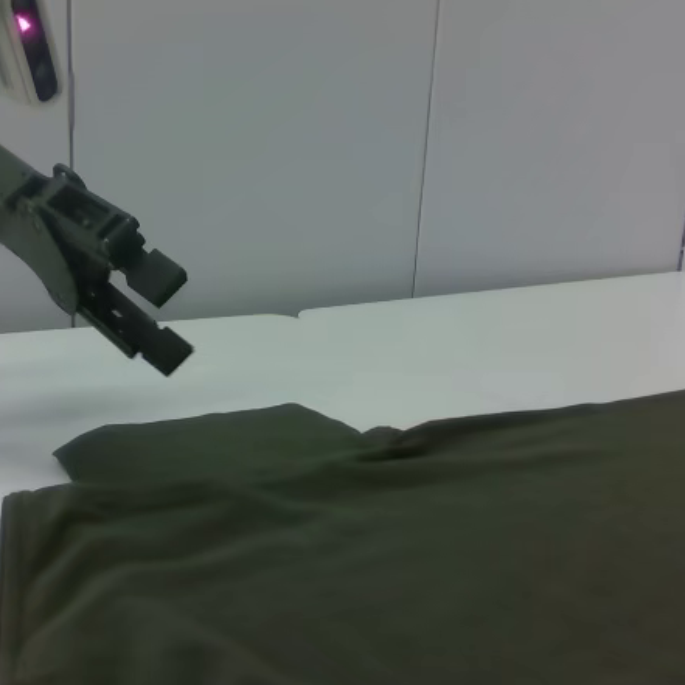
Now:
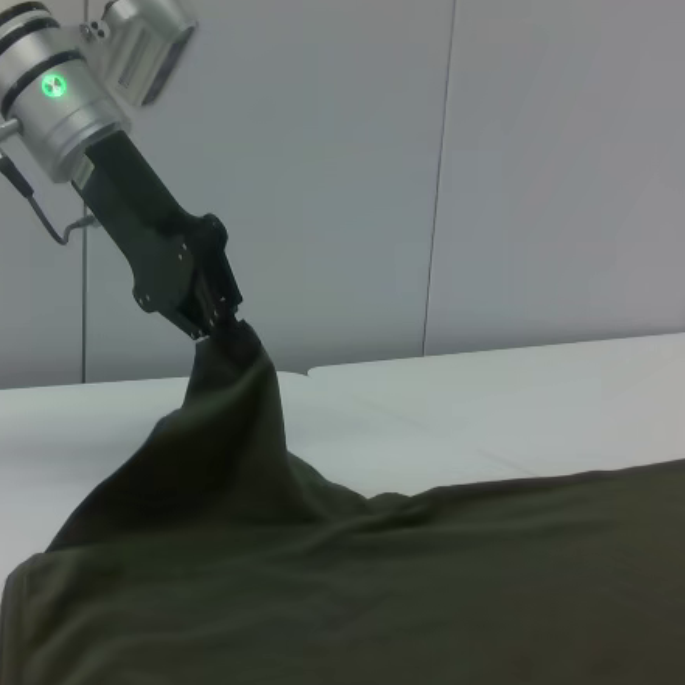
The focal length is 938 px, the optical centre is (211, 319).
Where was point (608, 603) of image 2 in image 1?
[601, 527]
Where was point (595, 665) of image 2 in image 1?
[590, 585]
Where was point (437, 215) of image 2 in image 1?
[429, 155]
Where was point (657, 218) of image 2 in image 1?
[649, 159]
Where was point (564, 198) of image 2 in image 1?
[557, 138]
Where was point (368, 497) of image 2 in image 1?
[362, 431]
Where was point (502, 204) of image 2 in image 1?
[494, 144]
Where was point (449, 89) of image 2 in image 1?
[443, 26]
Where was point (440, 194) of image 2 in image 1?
[432, 134]
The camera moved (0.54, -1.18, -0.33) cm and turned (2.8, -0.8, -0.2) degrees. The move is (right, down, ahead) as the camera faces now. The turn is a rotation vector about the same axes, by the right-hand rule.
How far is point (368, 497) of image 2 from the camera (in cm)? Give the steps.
Match in image 1: (362, 431)
Lens distortion: small
Corrected for the turn = (362, 431) rotated by (-2.8, 0.8, 0.2) degrees = (376, 479)
Disparity in y = 479 - 497 = -18 px
Pixels from centre = 479 - 319 = 160 px
Depth = (focal length * move down - pixels from centre * move ahead) / disparity = (938 * (-1.18) - 160 * (-0.33)) / (-18) = (-1106.84 - (-52.8)) / (-18) = -1054.04 / (-18) = 58.6 cm
